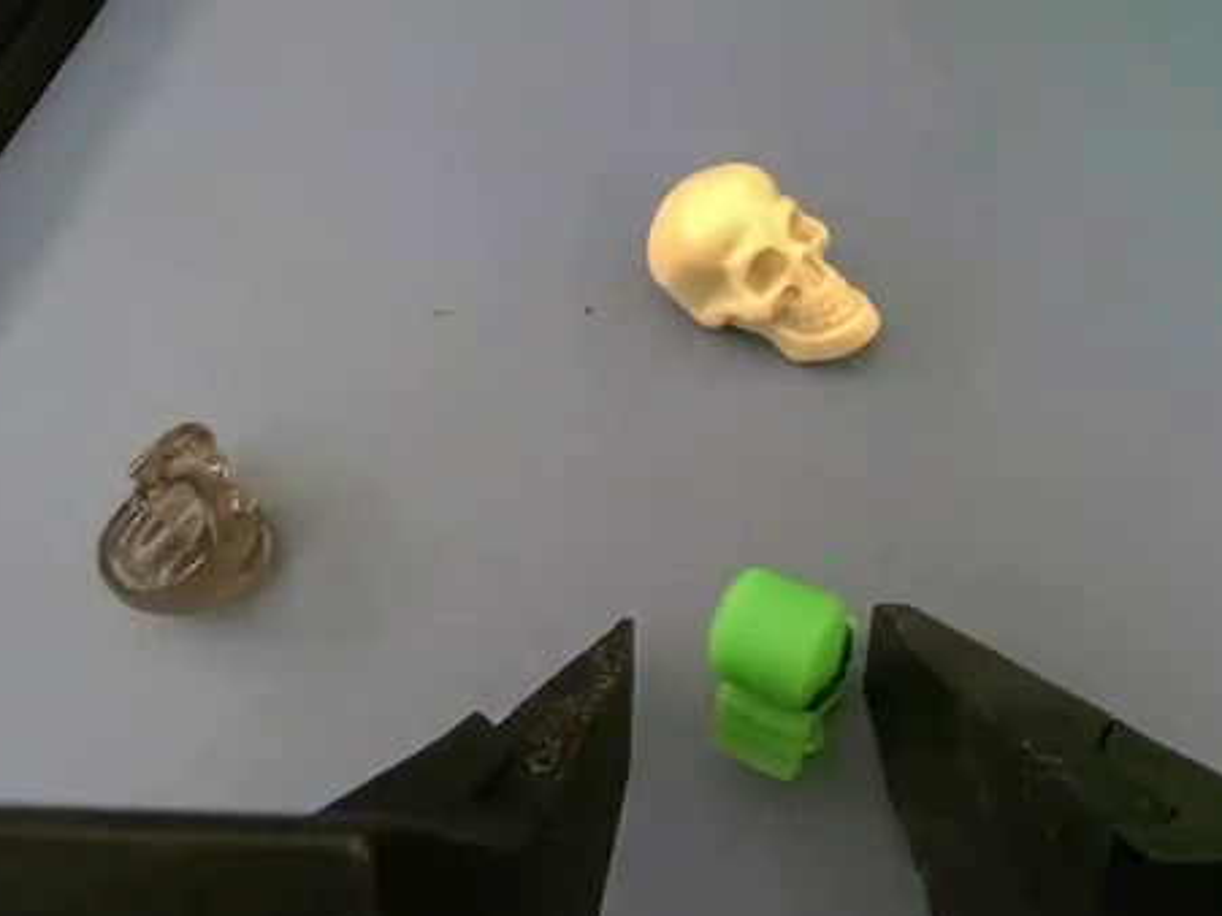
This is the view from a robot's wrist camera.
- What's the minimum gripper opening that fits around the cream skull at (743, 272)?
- approx. 2.0 centimeters
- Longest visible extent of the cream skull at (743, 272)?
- approx. 3.3 centimeters
